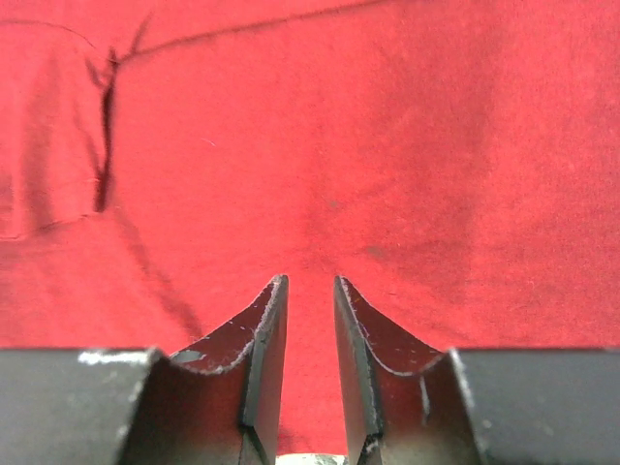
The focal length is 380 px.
How far does the camera sit from pixel (x=235, y=201)? 8.6 inches.
How much distance separates the camera from pixel (x=437, y=159)? 7.2 inches.
What's the depth to pixel (x=328, y=239)? 8.1 inches.
quick q: pixel (x=7, y=206) under 20 inches from the cam? (yes/no) Yes.
Next: pixel (x=298, y=172) or pixel (x=592, y=184), which is closer to the camera? Pixel (x=592, y=184).
Less than 10 inches from the camera: is that where pixel (x=360, y=284) is? (yes/no) Yes.
